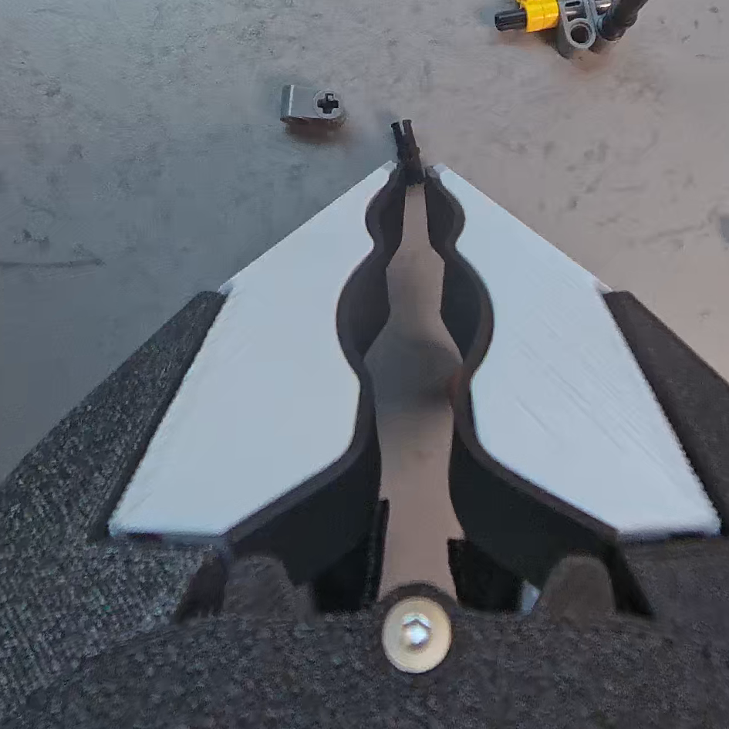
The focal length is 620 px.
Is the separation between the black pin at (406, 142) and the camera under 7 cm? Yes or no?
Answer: no
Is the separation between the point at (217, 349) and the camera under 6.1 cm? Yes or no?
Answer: no
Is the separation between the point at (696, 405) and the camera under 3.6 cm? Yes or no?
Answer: no
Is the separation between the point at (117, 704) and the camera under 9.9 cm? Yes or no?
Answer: yes
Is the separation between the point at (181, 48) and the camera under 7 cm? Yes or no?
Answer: no
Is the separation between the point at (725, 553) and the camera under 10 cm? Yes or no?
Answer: yes
